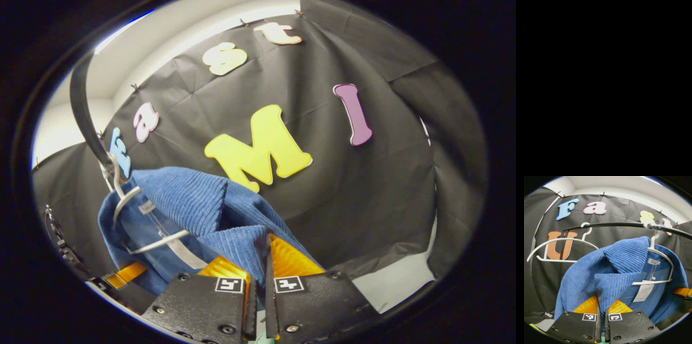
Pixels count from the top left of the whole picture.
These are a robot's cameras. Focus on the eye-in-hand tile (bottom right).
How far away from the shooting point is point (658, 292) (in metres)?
0.178

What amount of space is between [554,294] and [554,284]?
15.8cm

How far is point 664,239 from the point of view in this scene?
0.626 meters

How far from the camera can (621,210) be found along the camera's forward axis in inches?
23.19

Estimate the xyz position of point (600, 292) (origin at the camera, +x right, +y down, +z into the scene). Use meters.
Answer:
(-0.011, 0.054, 0.100)

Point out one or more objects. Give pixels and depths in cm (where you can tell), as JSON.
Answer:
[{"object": "black rail", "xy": [617, 224], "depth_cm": 20.5}, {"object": "paper tag", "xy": [644, 290], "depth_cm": 17.3}, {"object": "empty white hanger", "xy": [559, 246]}, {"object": "blue corduroy jacket", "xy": [584, 276], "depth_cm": 12.9}]

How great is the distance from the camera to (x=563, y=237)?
1.812 ft

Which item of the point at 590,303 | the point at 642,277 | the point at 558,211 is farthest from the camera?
the point at 558,211

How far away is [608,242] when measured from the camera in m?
0.592

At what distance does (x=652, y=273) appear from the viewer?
17.9cm

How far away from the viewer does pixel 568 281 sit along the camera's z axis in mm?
135

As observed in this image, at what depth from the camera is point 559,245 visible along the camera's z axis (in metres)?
0.550

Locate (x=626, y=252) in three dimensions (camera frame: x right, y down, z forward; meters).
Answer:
(0.030, -0.013, 0.115)

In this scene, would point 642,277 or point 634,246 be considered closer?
point 634,246

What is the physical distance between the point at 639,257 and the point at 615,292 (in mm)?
69

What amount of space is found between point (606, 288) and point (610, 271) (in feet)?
0.143

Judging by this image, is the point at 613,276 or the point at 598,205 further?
the point at 598,205

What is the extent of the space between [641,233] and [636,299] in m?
0.636
